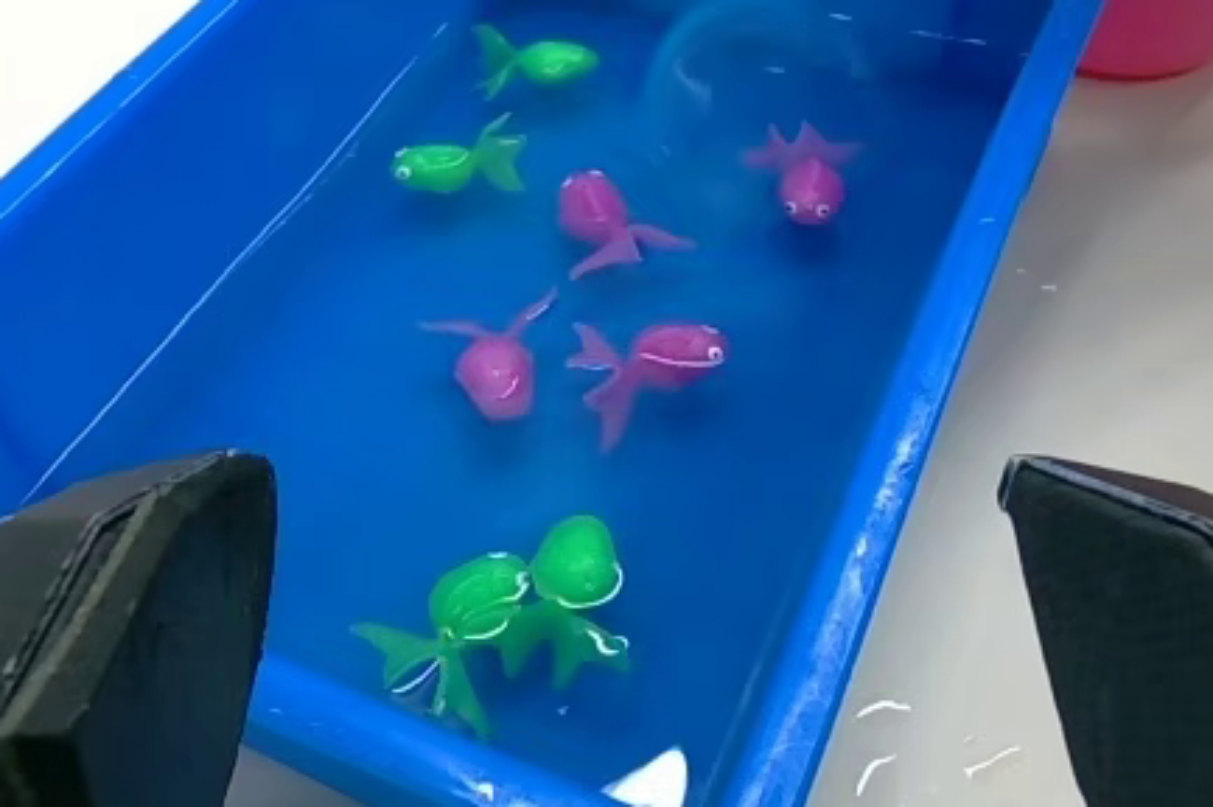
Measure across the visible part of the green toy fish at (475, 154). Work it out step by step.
Real span ≈ 3.3 cm
Edge pixels: (399, 154), (519, 154)
Apparent span = 519 − 399 = 120 px
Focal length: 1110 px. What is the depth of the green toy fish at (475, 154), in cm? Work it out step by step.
Depth = focal length × real span ÷ apparent span = 1110 × 3.3 ÷ 120 = 30.5 cm
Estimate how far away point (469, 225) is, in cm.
29.4
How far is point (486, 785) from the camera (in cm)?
15.1
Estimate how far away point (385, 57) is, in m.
0.304
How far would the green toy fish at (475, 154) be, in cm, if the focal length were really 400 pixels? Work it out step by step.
Depth = focal length × real span ÷ apparent span = 400 × 3.3 ÷ 120 = 11.0 cm
